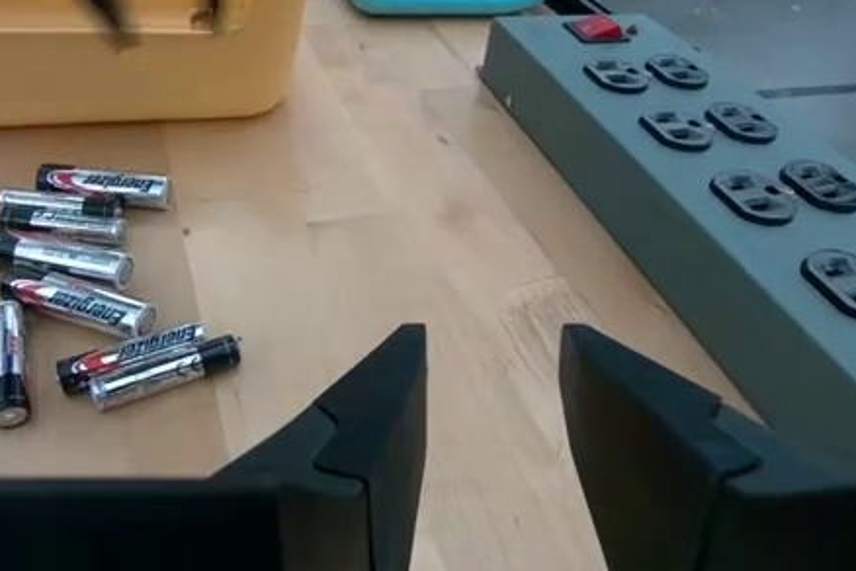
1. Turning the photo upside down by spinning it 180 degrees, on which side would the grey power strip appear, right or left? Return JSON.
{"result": "left"}
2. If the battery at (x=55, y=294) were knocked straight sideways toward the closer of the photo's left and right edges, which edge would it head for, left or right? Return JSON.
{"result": "left"}
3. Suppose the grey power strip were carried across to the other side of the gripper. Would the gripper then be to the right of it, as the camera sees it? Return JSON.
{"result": "yes"}
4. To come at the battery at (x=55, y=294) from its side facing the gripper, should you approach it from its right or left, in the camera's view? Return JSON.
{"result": "right"}
